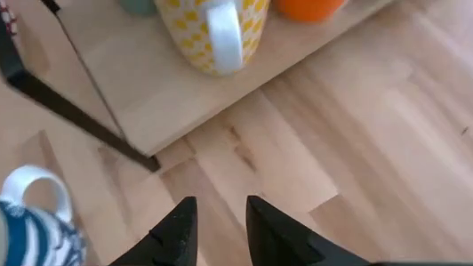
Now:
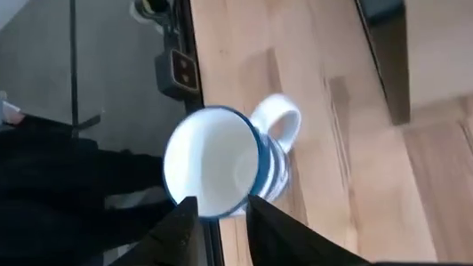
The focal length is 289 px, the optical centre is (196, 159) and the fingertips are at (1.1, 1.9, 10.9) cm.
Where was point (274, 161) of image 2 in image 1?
[36, 232]
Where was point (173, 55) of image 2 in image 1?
out of view
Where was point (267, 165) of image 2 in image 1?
[22, 238]
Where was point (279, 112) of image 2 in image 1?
[29, 180]
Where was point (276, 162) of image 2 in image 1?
[40, 232]
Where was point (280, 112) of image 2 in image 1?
[30, 180]
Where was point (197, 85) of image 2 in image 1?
out of view
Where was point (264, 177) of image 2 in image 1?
[21, 251]
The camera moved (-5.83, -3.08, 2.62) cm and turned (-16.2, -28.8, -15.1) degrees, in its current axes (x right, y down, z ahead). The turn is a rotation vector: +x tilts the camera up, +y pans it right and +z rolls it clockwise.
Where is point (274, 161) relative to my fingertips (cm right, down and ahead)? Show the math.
Match in image 1: (36, 232)
Lens distortion: small
Corrected for the turn = (36, 232) rotated by (16.2, 28.8, 15.1) degrees = (194, 124)
Shift in x = 194 - 274 = -80 px
Pixels from centre = 194 - 196 = -2 px
Depth = (focal length · move right - pixels from centre · move ahead) / shift = (289 · (-5.83) - (-2) · 2.62) / (-80) = (-1684.87 - (-5.24)) / (-80) = -1679.63 / (-80) = 21.0 cm
Right of the camera = (x - centre x) · depth / focal length = (274 - 196) · 21.0 / 289 = 5.7 cm
Down from the camera = (y - centre y) · depth / focal length = (161 - 159) · 21.0 / 289 = 0.1 cm
Offset = (right, down, depth) - fingertips = (5.7, 0.1, 21.0) - (1.1, 1.9, 10.9) = (4.6, -1.8, 10.1) cm
Would the fingertips close on that exact spot? no
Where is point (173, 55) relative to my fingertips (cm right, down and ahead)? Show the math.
Match in image 1: out of view, so can't triangulate
Estimated depth ≈ 32.2 cm
Right of the camera = (x - centre x) · depth / focal length = (173 - 196) · 32.2 / 289 = -2.6 cm
Down from the camera = (y - centre y) · depth / focal length = (55 - 159) · 32.2 / 289 = -11.6 cm
Offset = (right, down, depth) - fingertips = (-2.6, -11.6, 32.2) - (1.1, 1.9, 10.9) = (-3.7, -13.5, 21.3) cm
Would the fingertips close on that exact spot? no
